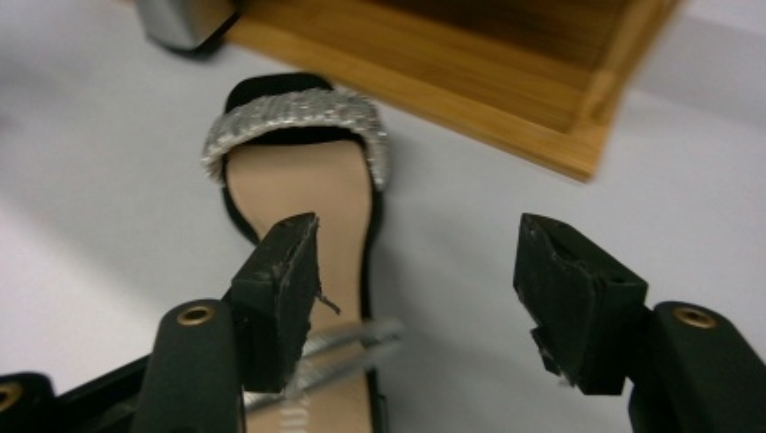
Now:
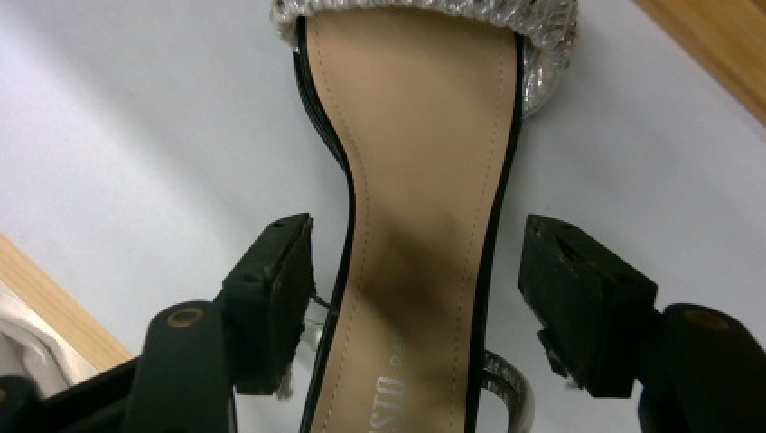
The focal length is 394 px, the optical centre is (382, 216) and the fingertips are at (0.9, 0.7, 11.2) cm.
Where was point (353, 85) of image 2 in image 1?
[259, 191]
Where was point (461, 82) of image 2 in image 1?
[330, 176]
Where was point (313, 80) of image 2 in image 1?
[234, 200]
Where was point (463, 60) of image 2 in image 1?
[329, 165]
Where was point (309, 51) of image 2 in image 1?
[231, 183]
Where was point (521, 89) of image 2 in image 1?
[371, 171]
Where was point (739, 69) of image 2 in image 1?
[505, 138]
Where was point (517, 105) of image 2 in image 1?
[371, 181]
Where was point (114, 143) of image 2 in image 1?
[81, 281]
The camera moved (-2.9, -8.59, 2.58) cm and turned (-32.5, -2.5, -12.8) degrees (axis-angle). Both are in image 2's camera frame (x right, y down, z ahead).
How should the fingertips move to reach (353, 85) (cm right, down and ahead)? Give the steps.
Same point in image 1: (259, 191)
Lens distortion: small
With the camera's turn undone = (259, 191) rotated by (32.5, 2.5, 12.8) degrees = (289, -103)
Parallax in y = -103 − 85 = -188 px
Pixels from centre = -103 − 216 = -319 px
Depth = (focal length × move down − pixels from centre × move ahead) / parallax = (394 × (-8.59) − (-319) × 2.58) / (-188) = (-3384.46 − (-823.02)) / (-188) = -2561.44 / (-188) = 13.6 cm
Right of the camera = (x − centre x) × depth / focal length = (353 − 382) × 13.6 / 394 = -1.0 cm
Down from the camera = (y − centre y) × depth / focal length = (85 − 216) × 13.6 / 394 = -4.5 cm
Offset = (right, down, depth) − fingertips = (-1.0, -4.5, 13.6) − (0.9, 0.7, 11.2) = (-1.9, -5.2, 2.4) cm
Between the fingers? no
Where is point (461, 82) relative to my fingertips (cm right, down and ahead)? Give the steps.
Same point in image 1: (330, 176)
Lens distortion: small
With the camera's turn undone = (330, 176) rotated by (32.5, 2.5, 12.8) degrees = (379, -105)
Parallax in y = -105 − 82 = -187 px
Pixels from centre = -105 − 216 = -321 px
Depth = (focal length × move down − pixels from centre × move ahead) / parallax = (394 × (-8.59) − (-321) × 2.58) / (-187) = (-3384.46 − (-828.18)) / (-187) = -2556.28 / (-187) = 13.7 cm
Right of the camera = (x − centre x) × depth / focal length = (461 − 382) × 13.7 / 394 = 2.7 cm
Down from the camera = (y − centre y) × depth / focal length = (82 − 216) × 13.7 / 394 = -4.7 cm
Offset = (right, down, depth) − fingertips = (2.7, -4.7, 13.7) − (0.9, 0.7, 11.2) = (1.8, -5.4, 2.5) cm
Between the fingers? no
